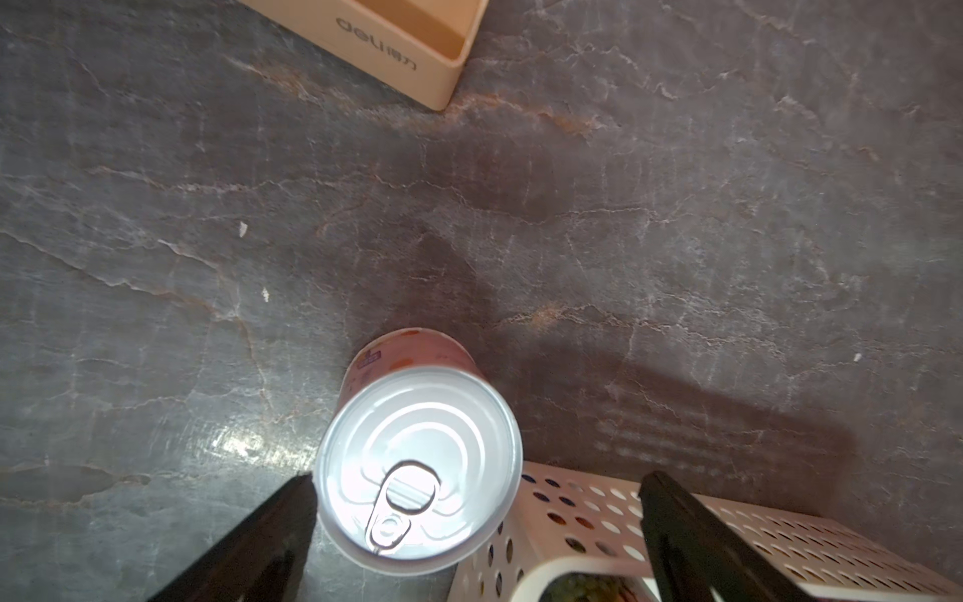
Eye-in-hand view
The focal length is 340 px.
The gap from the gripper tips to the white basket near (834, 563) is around 0.24 meters.
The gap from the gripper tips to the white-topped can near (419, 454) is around 0.04 meters.
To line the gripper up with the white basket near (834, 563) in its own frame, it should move 0.20 meters to the right and 0.12 meters down.
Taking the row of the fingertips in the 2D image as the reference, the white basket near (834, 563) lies below it.
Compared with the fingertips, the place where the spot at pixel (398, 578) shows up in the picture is lower.
